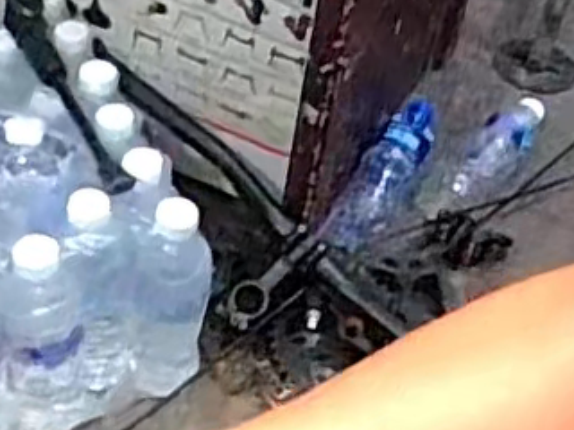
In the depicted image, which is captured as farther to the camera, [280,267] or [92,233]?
[280,267]

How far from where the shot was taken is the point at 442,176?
1.168m

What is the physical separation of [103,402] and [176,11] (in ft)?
1.200

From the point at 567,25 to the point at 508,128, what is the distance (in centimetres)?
25.3

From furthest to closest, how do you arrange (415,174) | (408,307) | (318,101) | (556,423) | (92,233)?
(415,174), (408,307), (318,101), (92,233), (556,423)

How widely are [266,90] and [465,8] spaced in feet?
1.482

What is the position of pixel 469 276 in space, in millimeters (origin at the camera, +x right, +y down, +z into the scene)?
(187, 64, 1102)

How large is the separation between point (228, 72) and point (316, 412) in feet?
2.333

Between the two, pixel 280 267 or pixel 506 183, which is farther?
pixel 506 183

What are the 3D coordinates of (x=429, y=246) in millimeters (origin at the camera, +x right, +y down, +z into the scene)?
(146, 32, 1099)

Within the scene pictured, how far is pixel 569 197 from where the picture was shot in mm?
1204

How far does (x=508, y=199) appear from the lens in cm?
116.3

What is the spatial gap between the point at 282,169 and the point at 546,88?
44.6 cm

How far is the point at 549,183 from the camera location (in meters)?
1.200

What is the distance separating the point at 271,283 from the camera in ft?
3.200

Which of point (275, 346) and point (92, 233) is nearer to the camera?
point (92, 233)

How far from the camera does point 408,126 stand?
1181mm

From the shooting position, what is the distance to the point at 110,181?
83.6 centimetres

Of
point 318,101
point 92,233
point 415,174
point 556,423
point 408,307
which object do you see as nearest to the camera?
point 556,423

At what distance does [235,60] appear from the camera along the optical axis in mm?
1000

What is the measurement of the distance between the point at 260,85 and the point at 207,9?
3.47 inches

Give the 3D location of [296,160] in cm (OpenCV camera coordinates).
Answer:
(0.9, -4.9, 95.5)

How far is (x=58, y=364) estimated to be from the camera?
86.5 centimetres
